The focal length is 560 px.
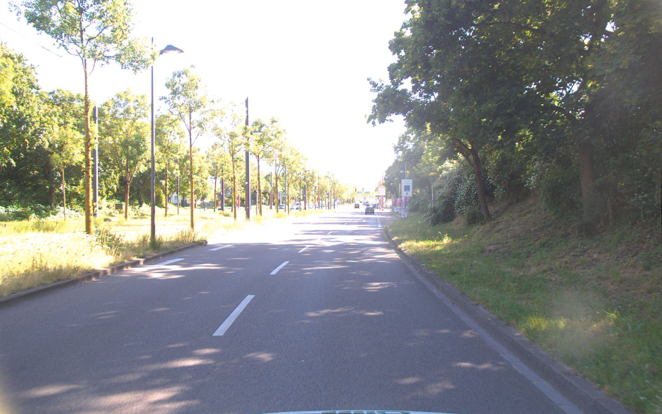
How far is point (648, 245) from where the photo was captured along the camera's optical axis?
999 cm

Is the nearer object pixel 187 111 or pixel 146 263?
pixel 146 263

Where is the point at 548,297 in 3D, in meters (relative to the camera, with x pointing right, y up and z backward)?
(3.03, -1.27, -7.98)

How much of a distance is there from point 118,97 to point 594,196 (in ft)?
126

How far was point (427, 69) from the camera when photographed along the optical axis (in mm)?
14865

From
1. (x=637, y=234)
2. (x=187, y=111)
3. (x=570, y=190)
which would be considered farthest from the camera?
(x=187, y=111)

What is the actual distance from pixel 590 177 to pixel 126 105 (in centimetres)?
3844

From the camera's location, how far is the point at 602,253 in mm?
10645

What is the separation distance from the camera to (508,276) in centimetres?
1003

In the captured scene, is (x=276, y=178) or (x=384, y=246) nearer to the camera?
(x=384, y=246)

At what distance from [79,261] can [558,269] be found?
9.44 m

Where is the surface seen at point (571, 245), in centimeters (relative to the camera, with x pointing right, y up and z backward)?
(528, -89, -1251)

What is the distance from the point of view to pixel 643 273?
8313 mm

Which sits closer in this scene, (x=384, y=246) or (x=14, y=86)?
(x=384, y=246)

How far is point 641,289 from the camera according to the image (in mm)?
7714

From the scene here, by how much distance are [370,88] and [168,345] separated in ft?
65.3

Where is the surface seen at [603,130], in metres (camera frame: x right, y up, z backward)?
(7.35, 1.92, -15.28)

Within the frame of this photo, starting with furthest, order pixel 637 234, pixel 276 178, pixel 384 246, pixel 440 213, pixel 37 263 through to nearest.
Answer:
pixel 276 178 > pixel 440 213 > pixel 384 246 > pixel 637 234 > pixel 37 263

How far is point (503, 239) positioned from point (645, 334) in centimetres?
1219

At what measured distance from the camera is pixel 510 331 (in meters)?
6.39

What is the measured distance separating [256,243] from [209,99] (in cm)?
599

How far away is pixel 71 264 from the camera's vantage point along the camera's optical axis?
1094 centimetres

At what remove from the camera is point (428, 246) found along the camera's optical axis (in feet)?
61.2
